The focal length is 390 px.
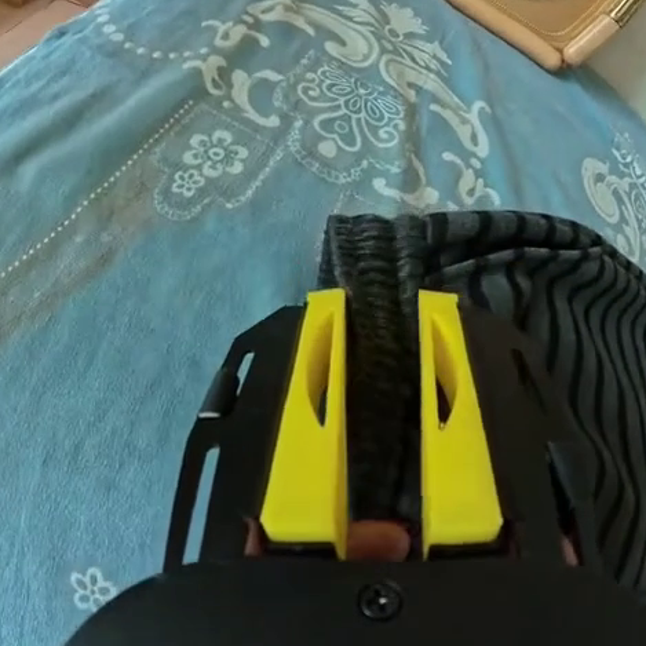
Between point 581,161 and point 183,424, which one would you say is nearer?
point 183,424

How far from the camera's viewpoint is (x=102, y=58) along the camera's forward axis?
0.782 feet

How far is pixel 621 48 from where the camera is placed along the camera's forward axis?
47.0 cm

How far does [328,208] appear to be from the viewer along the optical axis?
0.264 m

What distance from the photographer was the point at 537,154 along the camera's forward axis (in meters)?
0.370

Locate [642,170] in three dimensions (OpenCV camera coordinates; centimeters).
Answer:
(52.7, -25.8, 47.2)

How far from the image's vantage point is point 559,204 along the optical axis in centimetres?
35.7

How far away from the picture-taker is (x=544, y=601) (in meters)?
0.044

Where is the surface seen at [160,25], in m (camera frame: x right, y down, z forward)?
(-0.150, -0.252, 0.263)

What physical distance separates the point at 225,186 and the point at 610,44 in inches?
30.40

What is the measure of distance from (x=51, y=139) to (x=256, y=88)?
16.0 cm

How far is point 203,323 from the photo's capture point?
21.7cm

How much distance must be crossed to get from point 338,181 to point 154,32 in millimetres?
212

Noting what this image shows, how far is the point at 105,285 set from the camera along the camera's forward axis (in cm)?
20.5

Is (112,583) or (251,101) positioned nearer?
(112,583)

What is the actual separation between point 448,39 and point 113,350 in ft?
1.597

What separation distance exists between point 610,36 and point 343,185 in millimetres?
530

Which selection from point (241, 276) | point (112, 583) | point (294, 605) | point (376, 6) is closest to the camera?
point (294, 605)

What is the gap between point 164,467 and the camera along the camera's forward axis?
0.618 feet

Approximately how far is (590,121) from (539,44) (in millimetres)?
143

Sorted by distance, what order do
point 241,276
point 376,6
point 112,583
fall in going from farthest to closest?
point 376,6, point 241,276, point 112,583

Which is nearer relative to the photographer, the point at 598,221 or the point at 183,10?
the point at 183,10

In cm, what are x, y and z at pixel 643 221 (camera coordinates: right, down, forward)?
(46.2, -14.8, 42.5)
